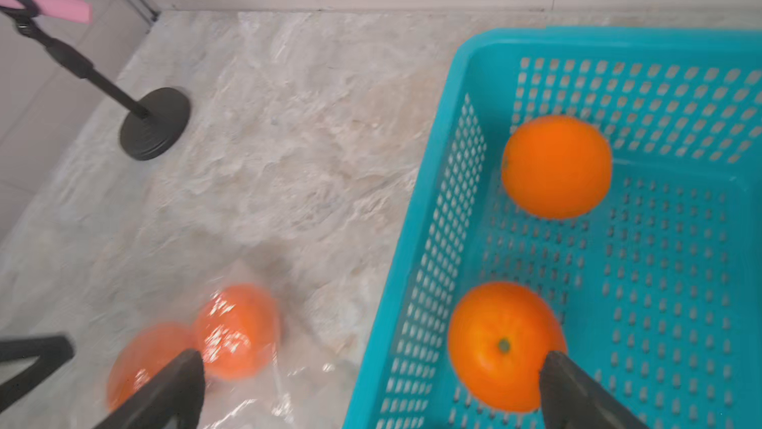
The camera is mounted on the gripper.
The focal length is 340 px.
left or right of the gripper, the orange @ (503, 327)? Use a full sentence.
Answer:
Compared with the jaws, the orange @ (503, 327) is off to the right.
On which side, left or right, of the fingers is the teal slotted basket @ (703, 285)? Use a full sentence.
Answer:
To bring the tool in line with the teal slotted basket, nudge it right.
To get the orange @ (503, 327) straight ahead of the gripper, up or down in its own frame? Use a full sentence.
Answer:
To aim directly at the orange @ (503, 327), the end effector must shift, in its own frame, down.
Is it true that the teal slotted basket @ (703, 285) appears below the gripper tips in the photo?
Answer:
No.
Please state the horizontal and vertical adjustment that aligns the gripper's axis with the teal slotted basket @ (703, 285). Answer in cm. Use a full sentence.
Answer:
Aligning the claw with the teal slotted basket @ (703, 285) in the tool frame takes 24.7 centimetres right and 9.8 centimetres down.
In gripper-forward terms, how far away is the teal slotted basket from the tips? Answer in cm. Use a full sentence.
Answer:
The approach depth from the fingertips to the teal slotted basket is about 13.0 centimetres.
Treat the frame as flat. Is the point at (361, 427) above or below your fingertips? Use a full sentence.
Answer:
In the frame, the point at (361, 427) is below the fingertips.
